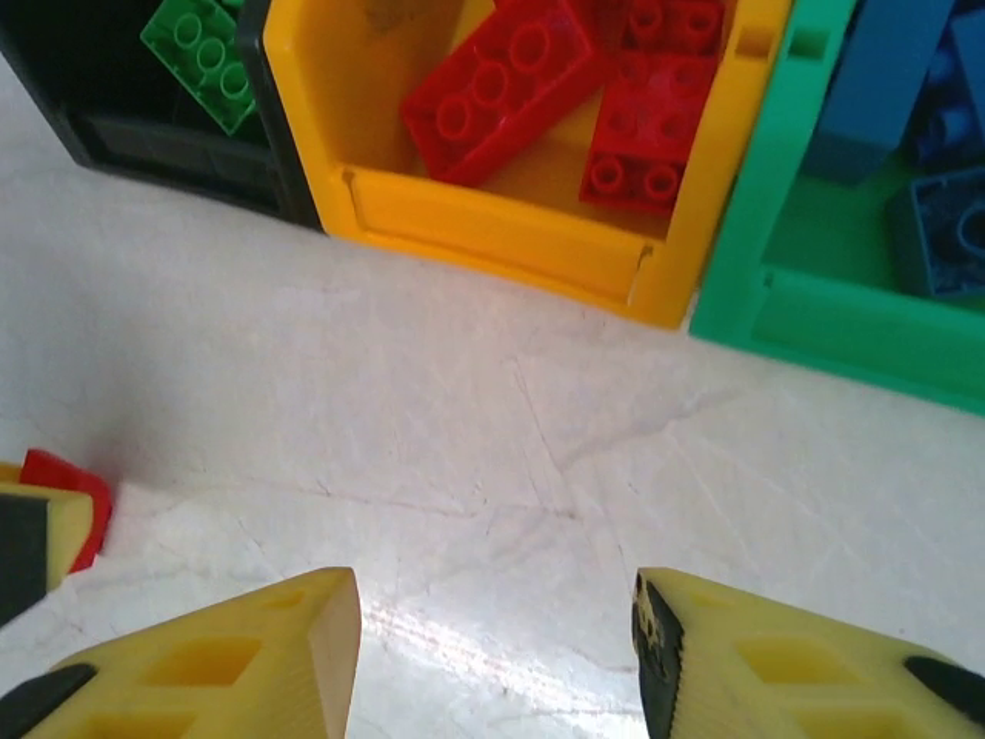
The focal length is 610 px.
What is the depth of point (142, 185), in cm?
27.0
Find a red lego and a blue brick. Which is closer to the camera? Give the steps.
Red lego: at (534, 57), depth ≈ 18.1 cm
Blue brick: at (887, 54), depth ≈ 15.2 cm
Comparison: 15.2 < 18.1
Closer: blue brick
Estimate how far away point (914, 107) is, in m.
0.164
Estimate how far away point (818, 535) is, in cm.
18.6
